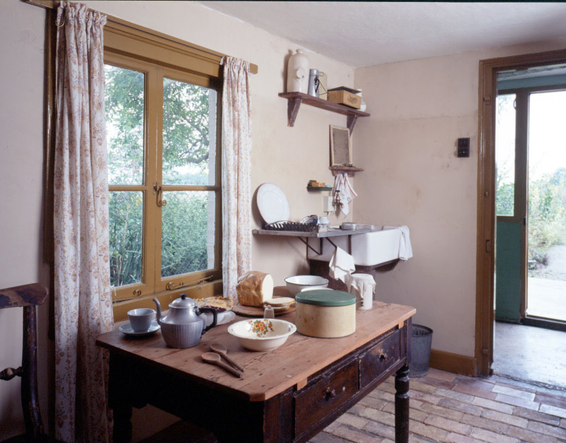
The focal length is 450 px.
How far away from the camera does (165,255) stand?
264 cm

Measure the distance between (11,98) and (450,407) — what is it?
10.1 ft

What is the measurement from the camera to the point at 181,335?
5.13 feet

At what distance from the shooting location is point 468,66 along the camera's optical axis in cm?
360

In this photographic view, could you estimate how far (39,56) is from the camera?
1.96m

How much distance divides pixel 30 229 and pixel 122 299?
613 millimetres

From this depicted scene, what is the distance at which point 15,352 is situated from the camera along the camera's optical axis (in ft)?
6.34

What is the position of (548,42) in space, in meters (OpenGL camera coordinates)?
(1.94, 1.31, -3.31)

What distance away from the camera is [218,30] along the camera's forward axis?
2.78m

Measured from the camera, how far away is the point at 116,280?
238cm

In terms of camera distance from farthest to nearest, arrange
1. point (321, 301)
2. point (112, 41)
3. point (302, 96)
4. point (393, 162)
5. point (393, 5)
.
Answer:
point (393, 162), point (302, 96), point (393, 5), point (112, 41), point (321, 301)

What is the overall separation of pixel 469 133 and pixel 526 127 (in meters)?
1.59

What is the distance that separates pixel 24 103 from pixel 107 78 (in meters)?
0.45

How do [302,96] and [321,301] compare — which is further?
[302,96]

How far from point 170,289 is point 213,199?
2.12 feet

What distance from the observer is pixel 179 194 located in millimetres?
2703

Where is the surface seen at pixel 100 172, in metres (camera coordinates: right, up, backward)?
(-0.84, 0.23, -2.09)

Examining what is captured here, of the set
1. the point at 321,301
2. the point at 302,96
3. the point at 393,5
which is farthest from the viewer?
the point at 302,96

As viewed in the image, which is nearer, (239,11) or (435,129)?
(239,11)

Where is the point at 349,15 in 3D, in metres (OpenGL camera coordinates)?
(0.42, 1.30, -2.84)

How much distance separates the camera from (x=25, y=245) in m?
1.96

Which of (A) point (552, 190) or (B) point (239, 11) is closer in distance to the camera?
(B) point (239, 11)

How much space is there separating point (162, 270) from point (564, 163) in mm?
4566
